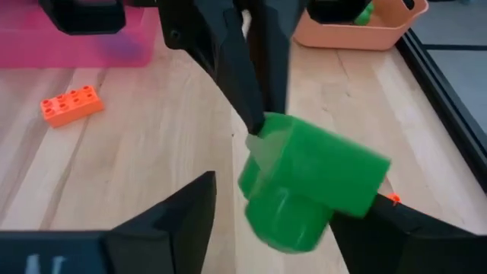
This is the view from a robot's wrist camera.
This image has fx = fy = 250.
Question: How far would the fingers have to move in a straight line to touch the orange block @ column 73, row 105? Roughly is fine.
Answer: 12 in

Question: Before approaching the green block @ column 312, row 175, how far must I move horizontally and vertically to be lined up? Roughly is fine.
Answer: right by 0 in, then up by 1 in

